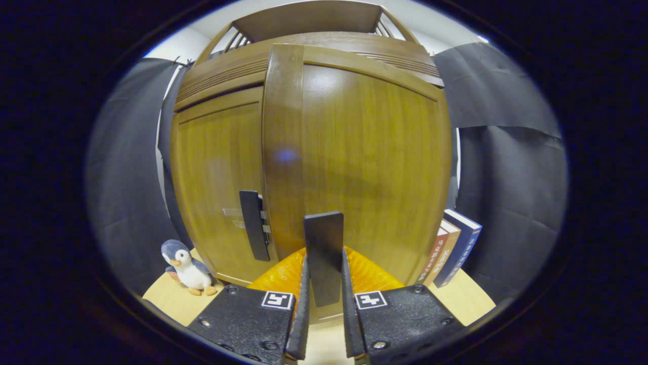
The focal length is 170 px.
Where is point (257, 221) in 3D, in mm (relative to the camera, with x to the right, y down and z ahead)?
(-94, 56, 208)

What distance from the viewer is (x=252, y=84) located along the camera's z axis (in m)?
0.191

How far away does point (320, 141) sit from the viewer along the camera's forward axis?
134 mm

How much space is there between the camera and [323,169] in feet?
0.464

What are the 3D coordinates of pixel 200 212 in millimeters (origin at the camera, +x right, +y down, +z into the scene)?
(-257, 61, 256)

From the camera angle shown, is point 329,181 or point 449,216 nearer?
point 329,181

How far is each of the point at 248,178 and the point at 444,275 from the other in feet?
1.779

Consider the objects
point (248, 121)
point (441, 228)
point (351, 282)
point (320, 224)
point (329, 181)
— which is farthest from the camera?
point (441, 228)

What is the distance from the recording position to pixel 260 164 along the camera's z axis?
224mm

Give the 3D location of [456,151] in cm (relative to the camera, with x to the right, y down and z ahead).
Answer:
(71.1, -21.2, 64.0)

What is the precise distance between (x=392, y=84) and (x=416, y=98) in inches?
1.63

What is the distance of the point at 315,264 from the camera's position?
0.114 meters

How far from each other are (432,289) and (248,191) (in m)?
0.551

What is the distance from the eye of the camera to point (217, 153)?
224 mm

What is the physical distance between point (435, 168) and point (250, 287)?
246 mm

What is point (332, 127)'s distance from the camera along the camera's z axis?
135 mm

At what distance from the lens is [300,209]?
136 millimetres

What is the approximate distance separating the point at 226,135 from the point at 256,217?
6.19 inches

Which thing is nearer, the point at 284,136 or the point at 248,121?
the point at 284,136

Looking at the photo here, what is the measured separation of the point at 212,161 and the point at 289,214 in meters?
0.205

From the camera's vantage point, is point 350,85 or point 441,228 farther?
point 441,228

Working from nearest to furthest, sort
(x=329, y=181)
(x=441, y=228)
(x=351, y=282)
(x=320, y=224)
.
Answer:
(x=351, y=282) → (x=320, y=224) → (x=329, y=181) → (x=441, y=228)

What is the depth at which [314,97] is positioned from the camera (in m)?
0.124
